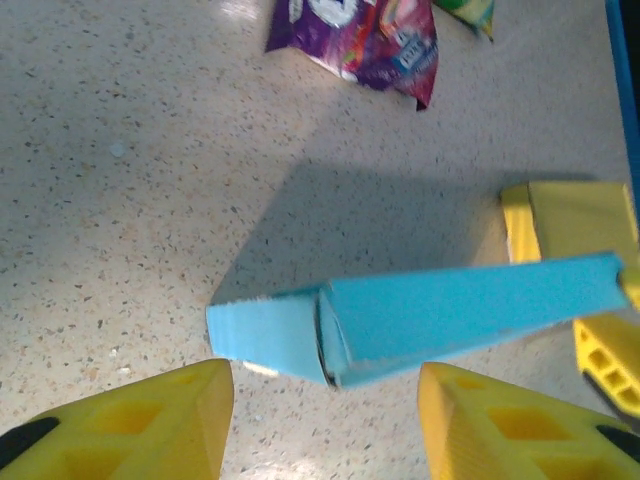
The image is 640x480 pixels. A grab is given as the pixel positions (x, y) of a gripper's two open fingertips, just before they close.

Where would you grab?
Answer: [[472, 243], [490, 349]]

